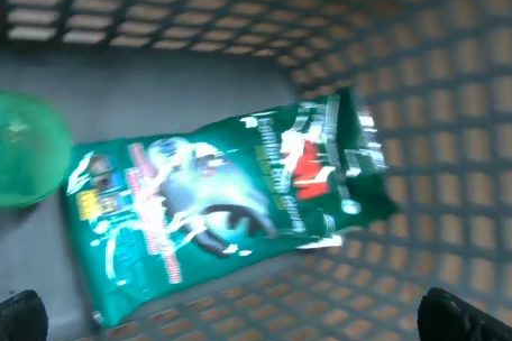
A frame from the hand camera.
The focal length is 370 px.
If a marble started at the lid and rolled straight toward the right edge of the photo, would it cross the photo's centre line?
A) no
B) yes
B)
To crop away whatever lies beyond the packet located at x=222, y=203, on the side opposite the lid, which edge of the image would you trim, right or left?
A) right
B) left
A)
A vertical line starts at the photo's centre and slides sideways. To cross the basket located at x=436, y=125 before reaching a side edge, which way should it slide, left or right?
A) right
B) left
A)
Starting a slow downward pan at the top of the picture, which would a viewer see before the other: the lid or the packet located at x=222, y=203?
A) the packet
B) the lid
B)
